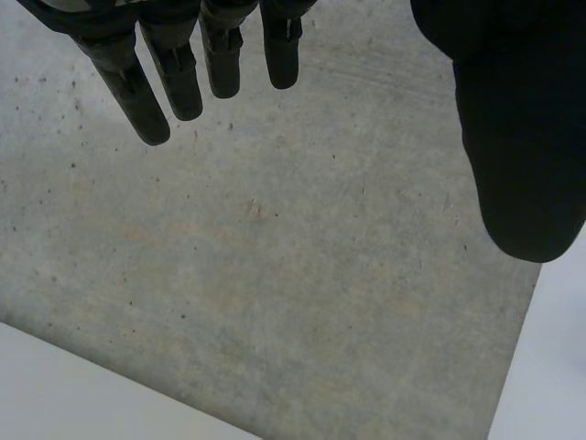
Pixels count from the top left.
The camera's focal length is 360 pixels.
<question>What's the depth of the spot at column 306, row 162 in this frame, in cm? Tell me briefly.</question>
<answer>Somewhere near 54.5 cm.</answer>
<question>how far is the spot at column 355, row 245 from the spot at column 286, row 211 in real life
Use cm. Tell me briefly.</question>
<answer>Approximately 11.6 cm.</answer>
<question>Say whether the spot at column 234, row 427 is located less than 24 cm from the camera that shot this. Yes or no?</question>
<answer>No</answer>
<question>At what distance from the camera does the spot at column 248, row 146 appear, in cm? Tell me briefly.</question>
<answer>56.1 cm or so.</answer>
<question>So how far away from us is the spot at column 315, row 366 in this picture, in cm? Tell me briefly.</question>
<answer>Somewhere near 52.9 cm.</answer>
<question>Checking: how far is the spot at column 286, row 211 from my camera right now, in cm? Answer in a sentence.</question>
<answer>It's about 54.7 cm away.</answer>
<question>Checking: how far is the spot at column 537, row 278 from my camera right now, in cm? Answer in a sentence.</question>
<answer>It's about 48.5 cm away.</answer>
<question>please estimate depth for the spot at column 355, row 245
Use cm. Tell me briefly.</question>
<answer>Approximately 52.7 cm.</answer>
